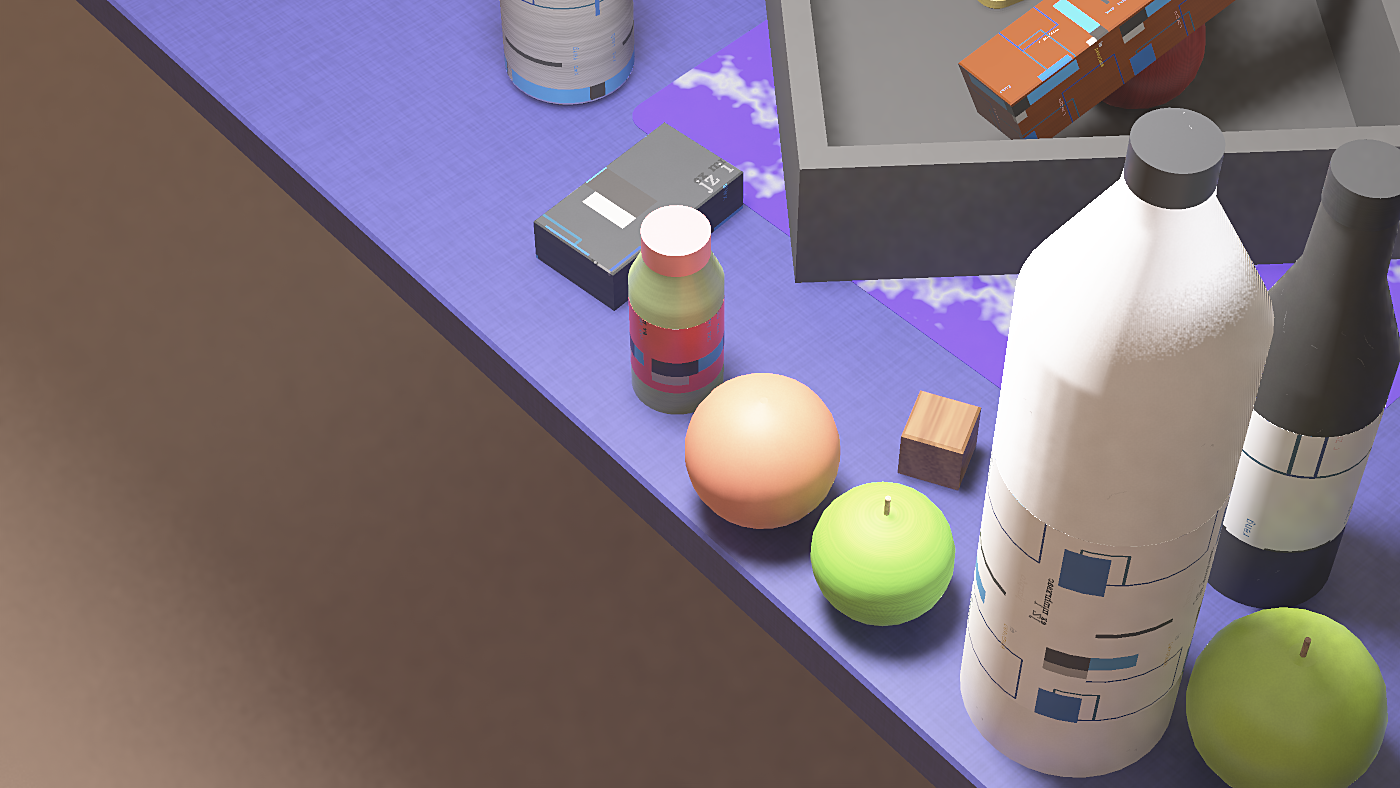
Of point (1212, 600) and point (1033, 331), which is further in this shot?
point (1212, 600)

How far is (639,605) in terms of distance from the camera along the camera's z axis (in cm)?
203.5

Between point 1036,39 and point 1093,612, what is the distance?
0.341 meters

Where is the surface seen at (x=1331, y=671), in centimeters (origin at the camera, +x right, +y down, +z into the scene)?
(24.0, 10.6, 94.1)

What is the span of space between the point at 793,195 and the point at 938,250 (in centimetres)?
7.2

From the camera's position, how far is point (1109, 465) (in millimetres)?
841

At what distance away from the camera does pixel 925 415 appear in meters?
1.077

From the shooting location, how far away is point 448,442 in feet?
7.042

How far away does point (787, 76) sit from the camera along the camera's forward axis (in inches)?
45.65

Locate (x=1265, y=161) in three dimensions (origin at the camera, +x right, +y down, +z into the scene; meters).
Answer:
(0.256, -0.105, 1.120)

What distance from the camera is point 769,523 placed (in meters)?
1.045

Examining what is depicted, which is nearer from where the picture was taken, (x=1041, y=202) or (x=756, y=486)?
(x=756, y=486)

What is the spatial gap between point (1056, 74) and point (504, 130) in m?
0.280

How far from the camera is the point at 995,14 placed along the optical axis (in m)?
1.283

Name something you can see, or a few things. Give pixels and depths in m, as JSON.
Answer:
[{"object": "bottle", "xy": [676, 312], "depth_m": 1.062}, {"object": "box", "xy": [620, 202], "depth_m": 1.164}]

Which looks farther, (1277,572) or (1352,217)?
(1277,572)

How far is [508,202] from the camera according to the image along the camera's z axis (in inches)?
47.25

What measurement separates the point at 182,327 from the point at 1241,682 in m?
1.463
